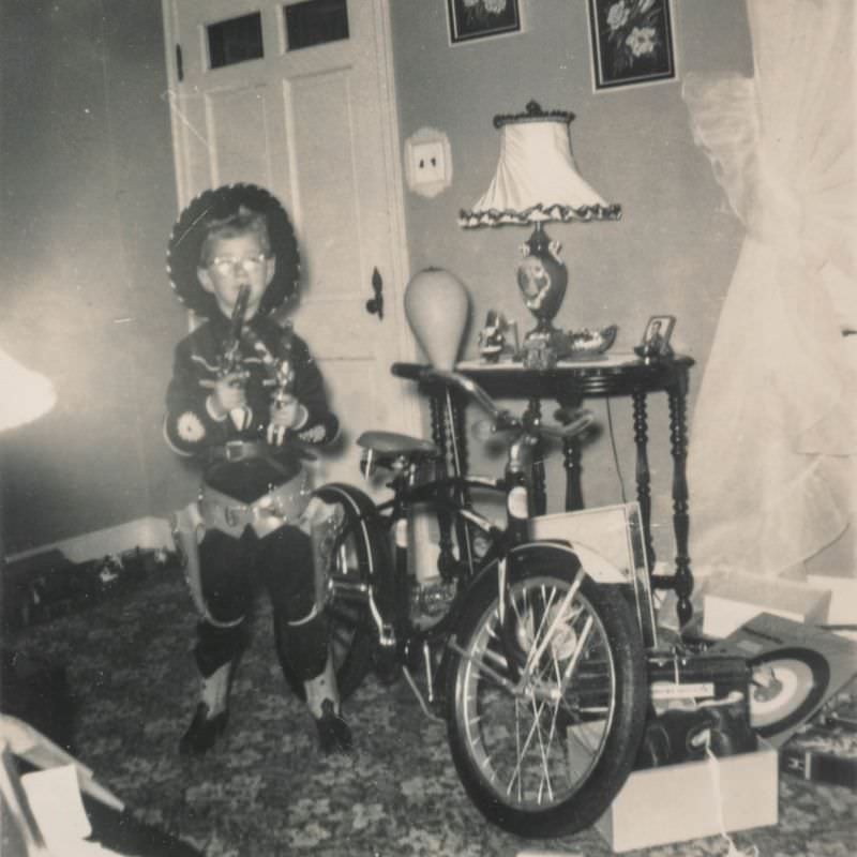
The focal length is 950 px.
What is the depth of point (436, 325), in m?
2.758
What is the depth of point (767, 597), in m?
2.609
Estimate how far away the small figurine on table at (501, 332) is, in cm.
289.5
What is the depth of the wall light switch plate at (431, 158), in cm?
322.9
